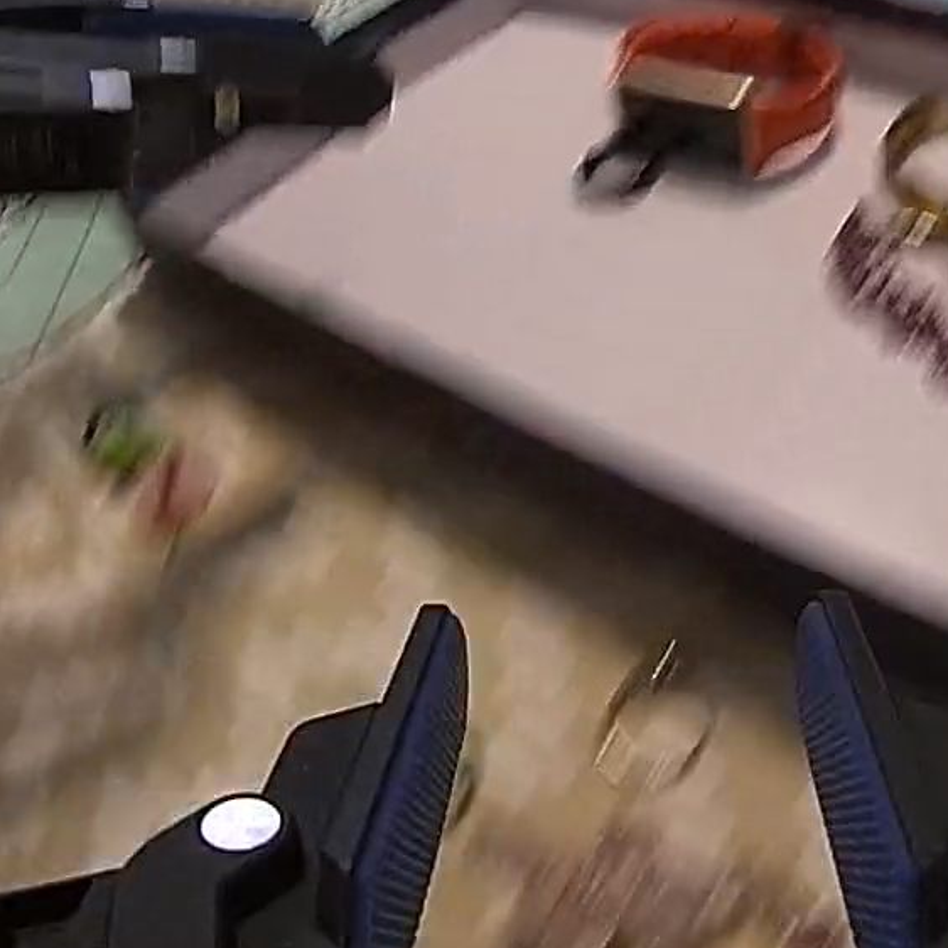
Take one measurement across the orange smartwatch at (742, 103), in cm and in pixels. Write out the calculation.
Physical span ≈ 5.9 cm
Opposite edges: (620, 108), (836, 100)
Span in the image = √((836 − 620)² + (108 − 100)²) = 216 px
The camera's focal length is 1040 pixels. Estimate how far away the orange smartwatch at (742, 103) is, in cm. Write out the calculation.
Depth = focal length × physical span / span in the image = 1040 × 5.9 / 216 = 28.4 cm
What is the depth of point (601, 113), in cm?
30.9
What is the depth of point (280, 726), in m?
0.178
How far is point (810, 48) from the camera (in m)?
0.292
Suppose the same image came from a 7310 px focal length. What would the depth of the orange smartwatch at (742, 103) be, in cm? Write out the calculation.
Depth = focal length × physical span / span in the image = 7310 × 5.9 / 216 = 199.7 cm
